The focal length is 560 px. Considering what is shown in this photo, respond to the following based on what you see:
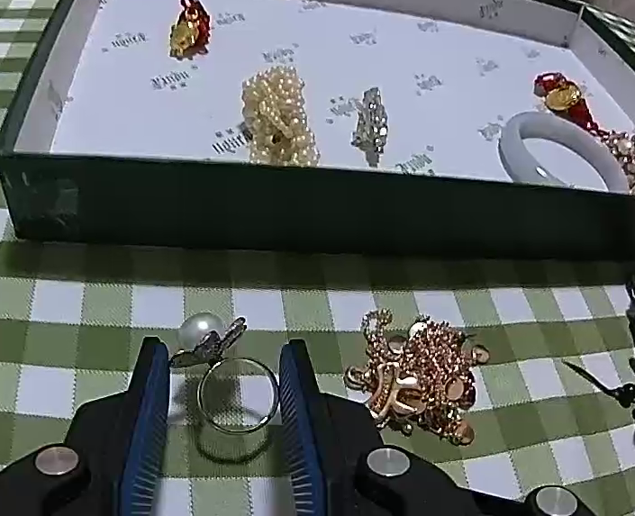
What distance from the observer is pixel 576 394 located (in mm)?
165

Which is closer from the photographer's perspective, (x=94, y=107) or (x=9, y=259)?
(x=9, y=259)

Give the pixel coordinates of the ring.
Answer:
(237,393)

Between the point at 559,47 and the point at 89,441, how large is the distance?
403mm

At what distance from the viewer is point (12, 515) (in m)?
0.06

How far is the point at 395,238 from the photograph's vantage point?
0.18 metres

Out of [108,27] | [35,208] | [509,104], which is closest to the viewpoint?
[35,208]

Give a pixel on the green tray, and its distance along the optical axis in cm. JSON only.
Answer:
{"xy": [316, 216], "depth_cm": 16.4}

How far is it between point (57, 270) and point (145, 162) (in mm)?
46

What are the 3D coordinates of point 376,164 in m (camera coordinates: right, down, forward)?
(0.024, -0.036, 0.216)

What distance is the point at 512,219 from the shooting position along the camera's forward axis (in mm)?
179

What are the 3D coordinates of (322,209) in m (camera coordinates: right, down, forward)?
(0.002, -0.014, 0.162)

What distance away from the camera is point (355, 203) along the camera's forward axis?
162 millimetres

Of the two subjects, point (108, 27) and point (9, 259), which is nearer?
point (9, 259)

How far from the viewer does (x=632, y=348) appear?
7.22 inches

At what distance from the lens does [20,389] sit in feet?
0.41

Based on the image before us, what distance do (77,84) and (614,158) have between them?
0.853 ft

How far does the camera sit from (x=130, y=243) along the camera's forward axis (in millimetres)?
163

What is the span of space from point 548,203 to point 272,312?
0.10 metres
